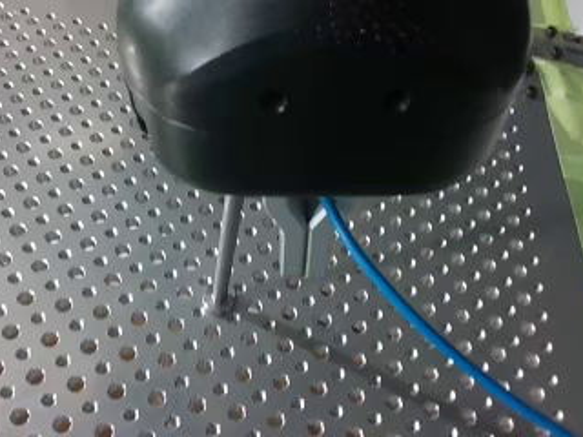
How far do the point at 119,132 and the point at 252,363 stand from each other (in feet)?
0.597

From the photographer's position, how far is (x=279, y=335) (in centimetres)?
30.0

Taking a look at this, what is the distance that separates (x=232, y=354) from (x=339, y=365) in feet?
0.190

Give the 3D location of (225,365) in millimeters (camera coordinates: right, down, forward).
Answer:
(-35, 76, 285)

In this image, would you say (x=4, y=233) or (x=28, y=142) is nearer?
(x=4, y=233)

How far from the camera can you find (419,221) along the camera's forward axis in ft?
1.194

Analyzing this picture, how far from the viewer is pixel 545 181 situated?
0.405 meters

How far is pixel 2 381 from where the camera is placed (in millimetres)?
260

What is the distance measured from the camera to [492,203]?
38.4 cm

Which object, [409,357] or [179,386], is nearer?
[179,386]

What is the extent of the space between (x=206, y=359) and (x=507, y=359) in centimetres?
16.8

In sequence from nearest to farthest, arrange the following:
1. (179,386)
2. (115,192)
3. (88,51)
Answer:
(179,386), (115,192), (88,51)

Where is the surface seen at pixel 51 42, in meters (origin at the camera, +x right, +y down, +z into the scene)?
(-0.175, -0.129, 0.403)

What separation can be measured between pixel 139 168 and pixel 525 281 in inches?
9.90

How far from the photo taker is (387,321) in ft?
1.039

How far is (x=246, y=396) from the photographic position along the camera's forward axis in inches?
10.93

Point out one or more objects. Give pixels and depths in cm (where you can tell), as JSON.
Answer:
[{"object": "perforated metal table", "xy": [8, 226], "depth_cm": 30.9}, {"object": "thin blue cable", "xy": [418, 321]}, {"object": "slim upright steel post", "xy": [228, 250], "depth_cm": 25.6}]

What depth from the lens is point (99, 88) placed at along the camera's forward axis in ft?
1.256
